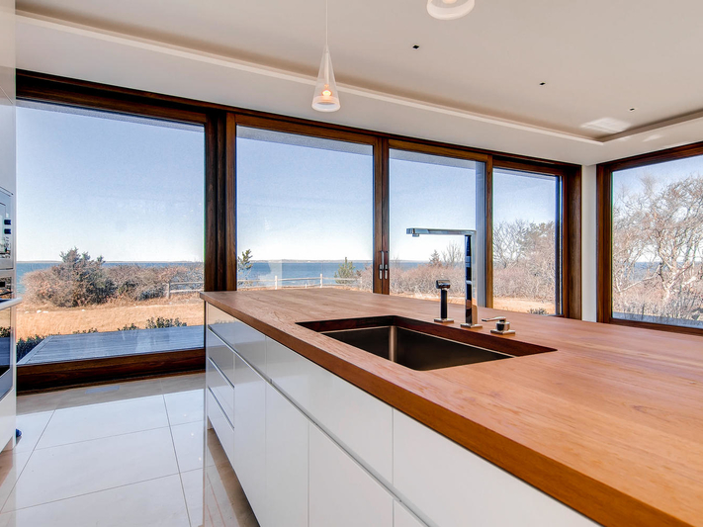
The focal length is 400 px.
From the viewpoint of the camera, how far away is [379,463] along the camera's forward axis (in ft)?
2.30

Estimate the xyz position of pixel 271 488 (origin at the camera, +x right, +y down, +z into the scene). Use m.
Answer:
(-0.26, 0.73, 1.31)

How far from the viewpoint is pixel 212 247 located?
4.06m

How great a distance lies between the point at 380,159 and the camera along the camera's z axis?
15.8ft

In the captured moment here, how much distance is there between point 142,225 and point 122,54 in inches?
58.0

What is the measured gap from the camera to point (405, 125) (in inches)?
177

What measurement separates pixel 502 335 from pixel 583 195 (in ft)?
20.6

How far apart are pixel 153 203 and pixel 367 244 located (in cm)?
229

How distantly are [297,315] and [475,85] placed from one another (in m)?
3.34

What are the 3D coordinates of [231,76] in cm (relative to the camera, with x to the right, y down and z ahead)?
(-98, -154, 334)

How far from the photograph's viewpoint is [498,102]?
14.0ft

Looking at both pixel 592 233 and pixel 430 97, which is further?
pixel 592 233

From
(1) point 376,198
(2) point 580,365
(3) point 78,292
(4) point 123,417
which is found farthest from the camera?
(1) point 376,198

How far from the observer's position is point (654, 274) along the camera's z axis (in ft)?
18.1

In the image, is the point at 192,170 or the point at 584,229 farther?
the point at 584,229

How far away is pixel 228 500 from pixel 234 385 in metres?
0.56

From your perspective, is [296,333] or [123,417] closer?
[296,333]

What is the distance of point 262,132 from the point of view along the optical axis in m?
4.27

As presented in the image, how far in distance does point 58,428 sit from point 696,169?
7.25 meters

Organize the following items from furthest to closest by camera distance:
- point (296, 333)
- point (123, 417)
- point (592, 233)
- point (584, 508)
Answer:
point (592, 233) → point (123, 417) → point (296, 333) → point (584, 508)

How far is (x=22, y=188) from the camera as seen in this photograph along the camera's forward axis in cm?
344

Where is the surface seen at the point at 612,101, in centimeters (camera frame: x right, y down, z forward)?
(277, -172, 415)

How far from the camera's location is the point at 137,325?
12.4 ft
